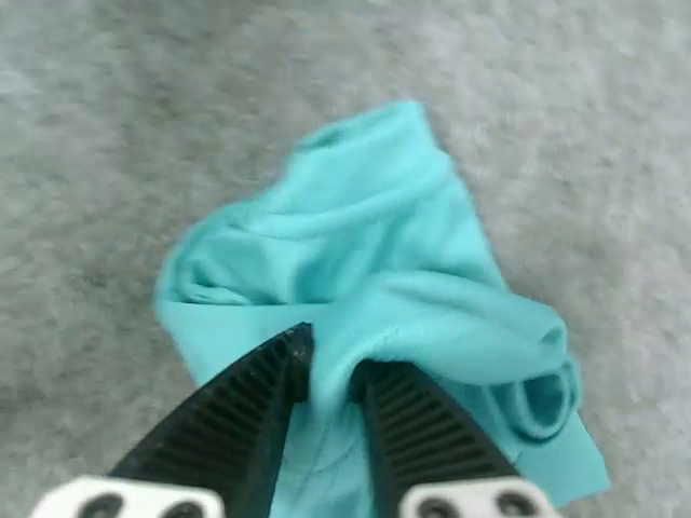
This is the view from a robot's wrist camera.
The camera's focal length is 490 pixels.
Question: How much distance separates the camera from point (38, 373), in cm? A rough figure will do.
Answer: 17 cm.

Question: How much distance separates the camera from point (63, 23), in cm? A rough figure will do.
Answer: 16 cm.

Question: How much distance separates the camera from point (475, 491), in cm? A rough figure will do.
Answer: 7 cm.

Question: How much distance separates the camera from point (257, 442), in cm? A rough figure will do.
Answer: 9 cm.

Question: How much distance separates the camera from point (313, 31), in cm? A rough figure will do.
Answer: 17 cm.

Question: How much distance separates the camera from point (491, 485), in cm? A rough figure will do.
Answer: 8 cm.

